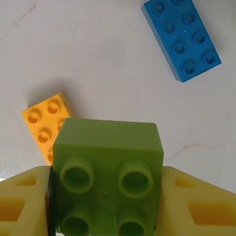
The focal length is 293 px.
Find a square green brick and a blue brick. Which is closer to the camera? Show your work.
Square green brick: pixel (106, 163), depth ≈ 8.2 cm
Blue brick: pixel (182, 31), depth ≈ 20.6 cm
Comparison: 8.2 < 20.6
Answer: square green brick
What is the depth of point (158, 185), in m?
0.08
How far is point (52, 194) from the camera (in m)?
0.08
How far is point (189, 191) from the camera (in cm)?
7.4
